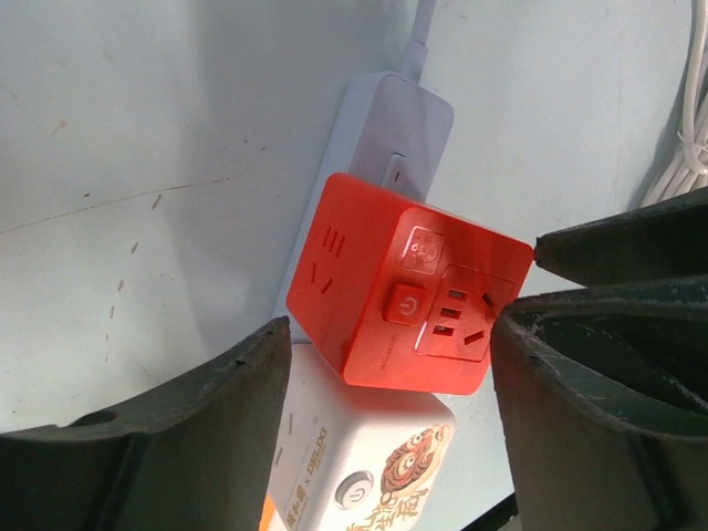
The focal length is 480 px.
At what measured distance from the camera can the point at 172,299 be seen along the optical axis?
0.20 metres

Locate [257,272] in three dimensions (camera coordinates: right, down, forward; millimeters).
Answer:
(-42, 3, 214)

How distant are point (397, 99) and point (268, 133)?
5.4 cm

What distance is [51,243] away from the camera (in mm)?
173

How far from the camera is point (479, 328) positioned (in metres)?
0.16

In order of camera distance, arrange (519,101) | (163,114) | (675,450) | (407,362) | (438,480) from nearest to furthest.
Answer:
(675,450) < (407,362) < (163,114) < (519,101) < (438,480)

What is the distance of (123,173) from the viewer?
17.6 centimetres

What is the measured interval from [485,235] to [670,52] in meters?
0.28

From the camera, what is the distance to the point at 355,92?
198 mm

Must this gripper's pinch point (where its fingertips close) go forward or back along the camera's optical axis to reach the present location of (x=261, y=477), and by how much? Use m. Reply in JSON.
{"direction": "back", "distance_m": 0.040}

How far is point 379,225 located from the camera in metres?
0.15

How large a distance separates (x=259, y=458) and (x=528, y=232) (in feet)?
0.80

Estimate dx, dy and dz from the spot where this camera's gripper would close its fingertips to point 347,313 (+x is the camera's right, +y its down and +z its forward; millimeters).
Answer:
(-13, -4, 1)

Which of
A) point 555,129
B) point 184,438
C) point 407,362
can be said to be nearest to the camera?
point 184,438

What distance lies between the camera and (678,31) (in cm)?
31.2

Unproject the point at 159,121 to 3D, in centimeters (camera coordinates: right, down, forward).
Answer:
(-6.9, -5.2, 17.7)

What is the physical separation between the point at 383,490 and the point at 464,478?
0.695ft

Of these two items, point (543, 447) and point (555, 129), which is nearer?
point (543, 447)

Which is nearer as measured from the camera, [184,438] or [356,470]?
[184,438]

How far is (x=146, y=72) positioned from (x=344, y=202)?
0.267ft

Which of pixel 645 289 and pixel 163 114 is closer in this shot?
pixel 645 289

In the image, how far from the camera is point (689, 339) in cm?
11.6

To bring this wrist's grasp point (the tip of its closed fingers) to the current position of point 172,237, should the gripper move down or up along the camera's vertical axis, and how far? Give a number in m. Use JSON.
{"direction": "up", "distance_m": 0.030}

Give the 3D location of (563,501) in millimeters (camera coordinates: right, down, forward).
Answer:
(35, 40, 77)

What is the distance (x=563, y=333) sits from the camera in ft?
0.46

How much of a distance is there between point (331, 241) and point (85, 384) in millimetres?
113

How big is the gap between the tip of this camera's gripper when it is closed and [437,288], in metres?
0.02
